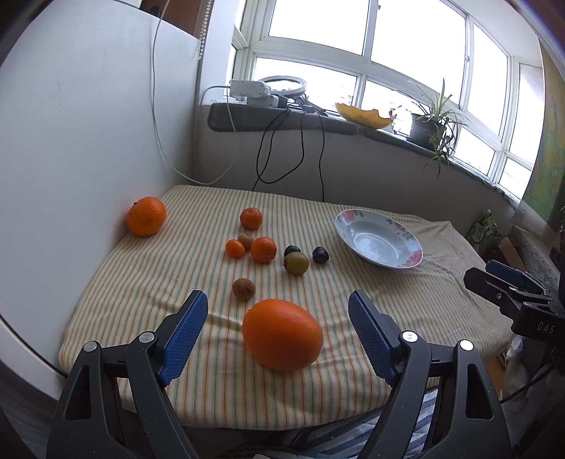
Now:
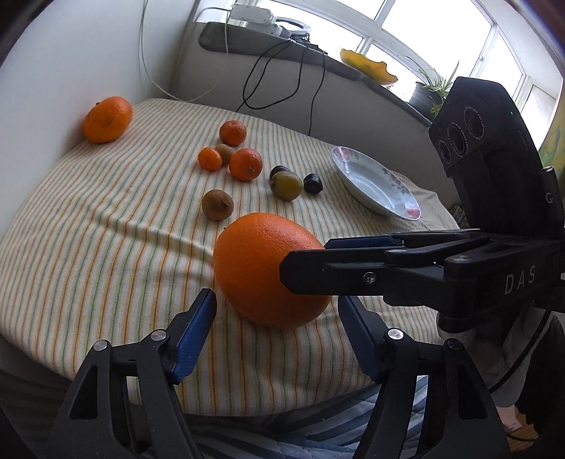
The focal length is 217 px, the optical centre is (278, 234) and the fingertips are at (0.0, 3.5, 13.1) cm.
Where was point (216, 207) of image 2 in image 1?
[243, 291]
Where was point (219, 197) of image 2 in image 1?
[244, 284]
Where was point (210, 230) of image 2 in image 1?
[240, 307]
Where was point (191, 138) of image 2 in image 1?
[218, 227]
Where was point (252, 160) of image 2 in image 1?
[267, 247]
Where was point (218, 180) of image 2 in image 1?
[243, 265]
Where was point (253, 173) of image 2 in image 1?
[269, 258]
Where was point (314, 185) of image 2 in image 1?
[321, 257]
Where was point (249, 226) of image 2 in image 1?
[266, 309]
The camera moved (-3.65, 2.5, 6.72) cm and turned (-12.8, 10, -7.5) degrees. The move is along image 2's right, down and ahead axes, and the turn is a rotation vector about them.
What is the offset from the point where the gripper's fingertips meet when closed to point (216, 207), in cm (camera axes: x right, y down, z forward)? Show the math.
In image 1: (243, 291)
Lens distortion: too large to triangulate
Estimated depth ≈ 16.7 cm
Right of the camera ≈ -4.9 cm
Down from the camera ≈ -2.2 cm
Offset = (right, down, depth) − fingertips = (-4.9, -2.2, 16.7) − (0.0, 3.5, 13.1) = (-4.9, -5.7, 3.6) cm
If I closed now, would that point be between the fingertips? no
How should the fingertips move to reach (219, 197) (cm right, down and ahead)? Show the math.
In image 1: (244, 284)
Lens distortion: too large to triangulate
Estimated depth ≈ 16.8 cm
Right of the camera ≈ -4.7 cm
Down from the camera ≈ -3.0 cm
Offset = (right, down, depth) − fingertips = (-4.7, -3.0, 16.8) − (0.0, 3.5, 13.1) = (-4.7, -6.5, 3.7) cm
If I closed now, would that point be between the fingertips? no
